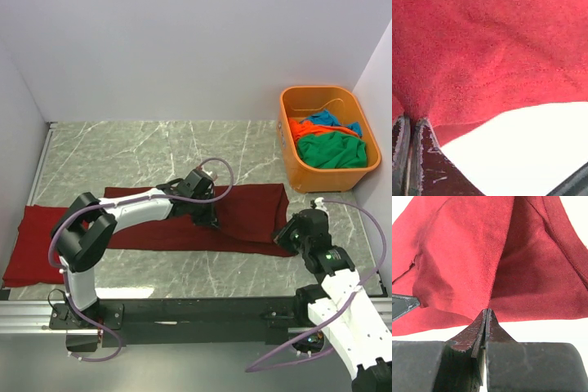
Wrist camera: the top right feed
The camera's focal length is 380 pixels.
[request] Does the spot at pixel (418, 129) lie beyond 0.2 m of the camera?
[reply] No.
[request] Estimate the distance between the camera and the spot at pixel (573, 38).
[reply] That's 0.208 m.
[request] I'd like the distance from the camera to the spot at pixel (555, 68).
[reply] It's 0.212 m away.
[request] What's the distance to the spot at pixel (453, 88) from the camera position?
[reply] It's roughly 0.171 m from the lens.
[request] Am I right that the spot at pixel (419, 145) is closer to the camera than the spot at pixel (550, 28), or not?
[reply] Yes.
